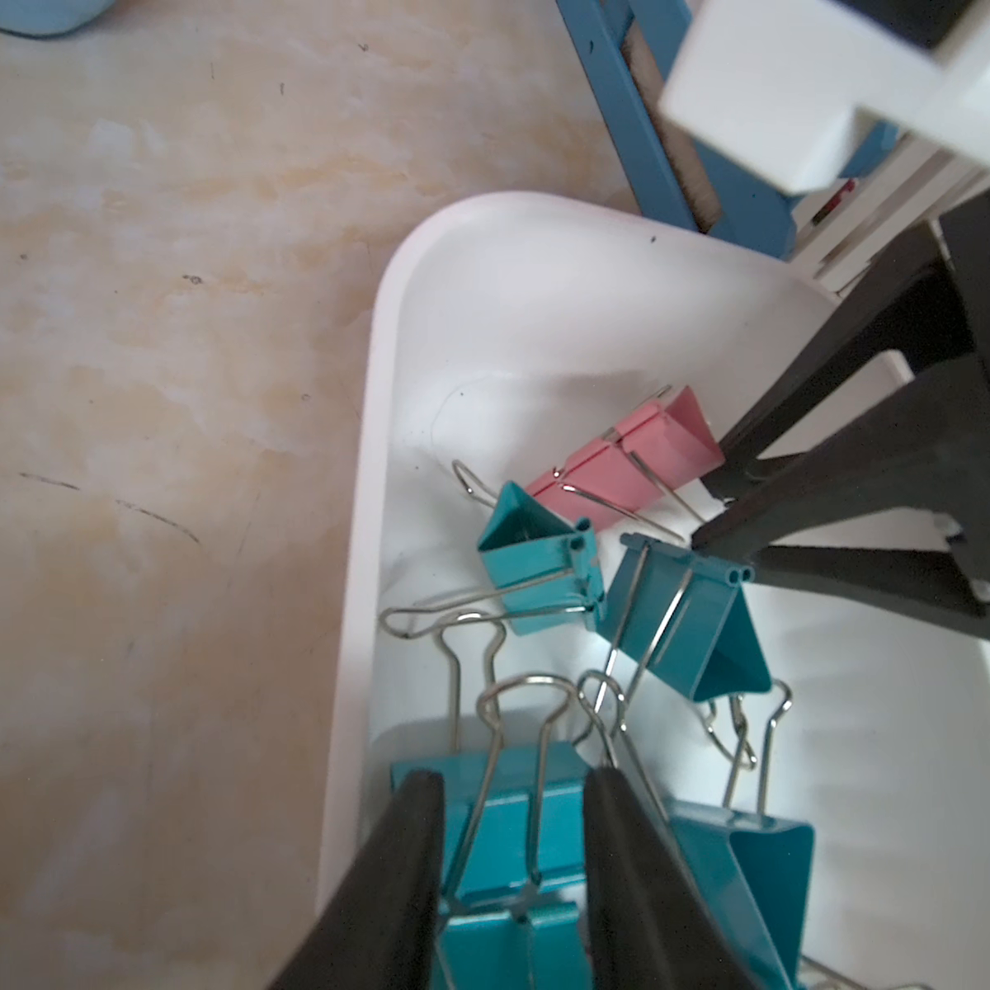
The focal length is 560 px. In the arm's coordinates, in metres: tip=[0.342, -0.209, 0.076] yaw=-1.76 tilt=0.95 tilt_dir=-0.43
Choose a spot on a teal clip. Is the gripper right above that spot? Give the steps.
Teal clip: pixel (676, 600)
Spot straight below the gripper: (449, 793)
Error right in the picture ≈ 0.054 m
Error up in the picture ≈ 0.041 m
Picture right, in the arm's axes = (cos(yaw), sin(yaw)) = (cos(-1.76), sin(-1.76)) = (-0.188, -0.982)
Picture up, in the arm's axes = (-sin(yaw), cos(yaw)) = (0.982, -0.188)
Move = error right × picture right + error up × picture up = 0.054 × (-0.188, -0.982) + 0.041 × (0.982, -0.188) = (0.030, -0.061) m
New position = tip + move = (0.342, -0.209) + (0.030, -0.061) = (0.372, -0.270) m
Length of the move = √(0.030² + (-0.061)²) = 0.068 m
Lined up (within 0.02 m)? 0.068 ≥ 0.02, so no
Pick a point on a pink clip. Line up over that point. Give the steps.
Pink clip: pixel (666, 435)
Spot straight below the gripper: (449, 793)
Error right in the picture ≈ 0.050 m
Error up in the picture ≈ 0.081 m
Picture right, in the arm's axes = (cos(yaw), sin(yaw)) = (cos(-1.76), sin(-1.76)) = (-0.188, -0.982)
Picture up, in the arm's axes = (-sin(yaw), cos(yaw)) = (0.982, -0.188)
Move = error right × picture right + error up × picture up = 0.050 × (-0.188, -0.982) + 0.081 × (0.982, -0.188) = (0.070, -0.064) m
New position = tip + move = (0.342, -0.209) + (0.070, -0.064) = (0.412, -0.273) m
Length of the move = √(0.070² + (-0.064)²) = 0.095 m
Lined up before moving (within 0.02 m)? 0.095 ≥ 0.02, so no
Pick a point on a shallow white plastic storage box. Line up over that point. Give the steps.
Shallow white plastic storage box: pixel (550, 307)
Spot straight below the gripper: (449, 793)
Error right in the picture ≈ 0.026 m
Error up in the picture ≈ 0.131 m
Picture right, in the arm's axes = (cos(yaw), sin(yaw)) = (cos(-1.76), sin(-1.76)) = (-0.188, -0.982)
Picture up, in the arm's axes = (-sin(yaw), cos(yaw)) = (0.982, -0.188)
Move = error right × picture right + error up × picture up = 0.026 × (-0.188, -0.982) + 0.131 × (0.982, -0.188) = (0.124, -0.050) m
New position = tip + move = (0.342, -0.209) + (0.124, -0.050) = (0.466, -0.259) m
Length of the move = √(0.124² + (-0.050)²) = 0.134 m
Lined up before moving (within 0.02 m)? 0.134 ≥ 0.02, so no
